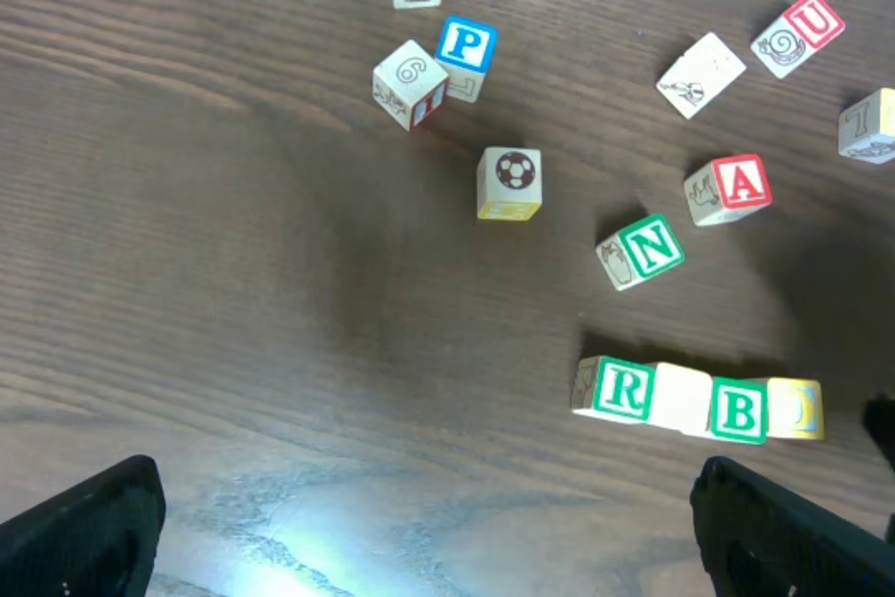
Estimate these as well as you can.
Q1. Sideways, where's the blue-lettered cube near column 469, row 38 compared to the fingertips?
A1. Roughly 26 millimetres right for the blue-lettered cube near column 469, row 38.

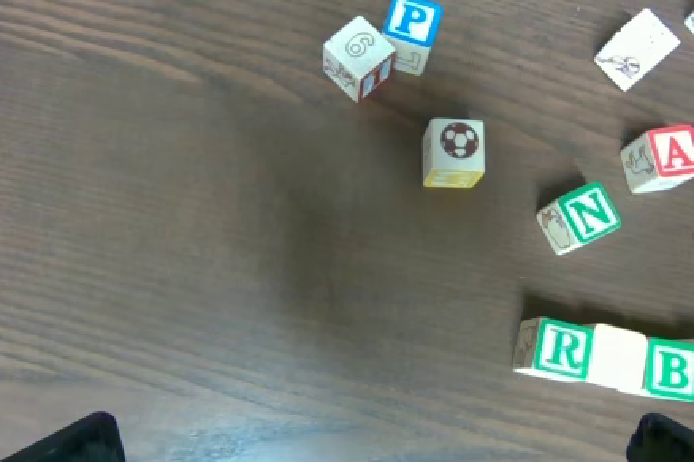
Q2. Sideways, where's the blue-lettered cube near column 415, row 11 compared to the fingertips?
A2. Roughly 26 millimetres right for the blue-lettered cube near column 415, row 11.

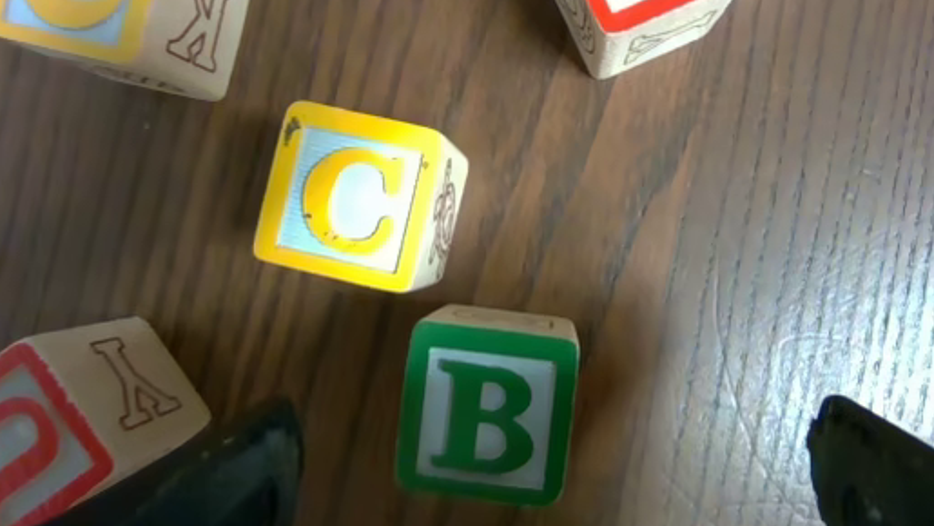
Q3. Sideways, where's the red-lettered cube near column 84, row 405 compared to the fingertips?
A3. Roughly 84 millimetres left for the red-lettered cube near column 84, row 405.

